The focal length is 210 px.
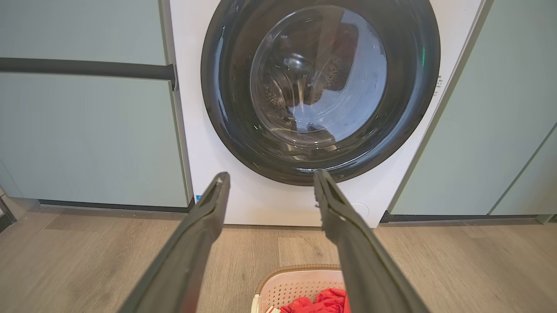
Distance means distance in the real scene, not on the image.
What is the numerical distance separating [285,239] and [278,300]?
0.226 metres

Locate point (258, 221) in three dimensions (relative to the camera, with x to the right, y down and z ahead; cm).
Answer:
(-6.2, 23.5, 69.7)

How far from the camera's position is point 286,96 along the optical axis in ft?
1.655

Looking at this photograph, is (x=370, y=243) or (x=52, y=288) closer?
(x=370, y=243)

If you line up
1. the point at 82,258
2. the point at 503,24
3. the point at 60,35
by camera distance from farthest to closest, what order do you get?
the point at 82,258, the point at 503,24, the point at 60,35

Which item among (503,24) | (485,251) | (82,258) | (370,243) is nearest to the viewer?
(370,243)

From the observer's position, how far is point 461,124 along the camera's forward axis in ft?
1.857

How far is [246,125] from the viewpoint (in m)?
0.503

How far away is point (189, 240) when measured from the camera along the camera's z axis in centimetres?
7.0

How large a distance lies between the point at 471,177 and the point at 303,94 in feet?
2.087

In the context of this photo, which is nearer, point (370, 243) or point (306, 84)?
point (370, 243)

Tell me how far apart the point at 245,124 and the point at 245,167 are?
13.0 centimetres

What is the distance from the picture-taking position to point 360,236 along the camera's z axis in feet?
0.228

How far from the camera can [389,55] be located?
445 millimetres

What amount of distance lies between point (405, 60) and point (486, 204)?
2.335 ft

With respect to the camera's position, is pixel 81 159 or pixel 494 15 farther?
pixel 81 159

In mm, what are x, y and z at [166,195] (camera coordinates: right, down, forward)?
(-332, 137, 638)

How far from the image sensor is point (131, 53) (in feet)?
1.395

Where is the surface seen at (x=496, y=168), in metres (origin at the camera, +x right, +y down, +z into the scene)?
(0.717, 0.061, 0.665)

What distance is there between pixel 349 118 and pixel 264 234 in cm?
45.9

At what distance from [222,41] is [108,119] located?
1.131 ft

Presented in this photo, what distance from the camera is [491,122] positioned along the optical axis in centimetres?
57.2

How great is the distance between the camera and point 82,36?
0.404 metres
